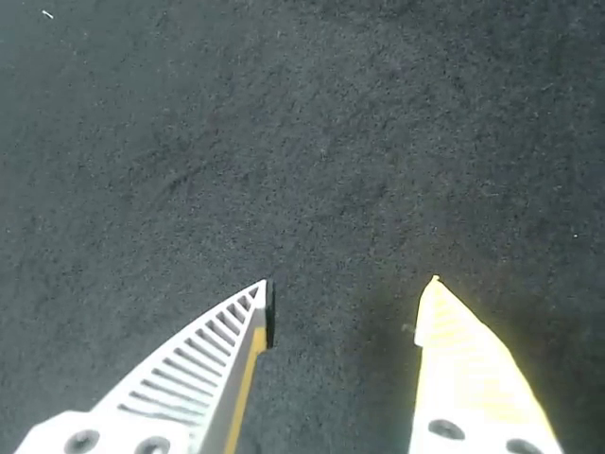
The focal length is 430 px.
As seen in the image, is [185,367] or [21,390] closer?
[185,367]

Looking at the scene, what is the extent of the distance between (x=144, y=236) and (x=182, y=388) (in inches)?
4.48

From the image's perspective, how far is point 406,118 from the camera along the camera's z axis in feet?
0.581

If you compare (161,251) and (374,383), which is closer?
(374,383)

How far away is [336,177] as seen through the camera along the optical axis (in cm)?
17.7

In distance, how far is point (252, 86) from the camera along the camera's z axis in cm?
19.9

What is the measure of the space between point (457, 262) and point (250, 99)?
114 millimetres

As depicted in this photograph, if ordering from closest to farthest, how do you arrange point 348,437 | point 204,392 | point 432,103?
point 204,392
point 348,437
point 432,103

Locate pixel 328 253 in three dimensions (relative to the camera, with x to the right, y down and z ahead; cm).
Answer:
(1.4, 1.2, 16.9)

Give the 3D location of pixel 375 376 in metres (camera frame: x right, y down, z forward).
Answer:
(0.030, 0.055, 0.153)

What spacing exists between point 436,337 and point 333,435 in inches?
2.68

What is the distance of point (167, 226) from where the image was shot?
0.190 metres

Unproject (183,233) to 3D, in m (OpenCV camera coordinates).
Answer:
(-0.047, 0.005, 0.187)

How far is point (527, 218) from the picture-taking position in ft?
0.511

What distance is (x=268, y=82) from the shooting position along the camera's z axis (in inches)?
7.77

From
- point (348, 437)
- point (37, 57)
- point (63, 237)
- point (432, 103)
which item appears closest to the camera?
point (348, 437)

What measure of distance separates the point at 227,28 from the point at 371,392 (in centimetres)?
17.6

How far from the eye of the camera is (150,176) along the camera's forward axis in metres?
0.199

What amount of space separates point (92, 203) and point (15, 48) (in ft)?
0.387

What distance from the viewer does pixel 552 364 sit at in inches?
5.59

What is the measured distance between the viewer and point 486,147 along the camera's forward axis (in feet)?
0.545

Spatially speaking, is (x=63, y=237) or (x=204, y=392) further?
(x=63, y=237)

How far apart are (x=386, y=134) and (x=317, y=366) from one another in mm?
96
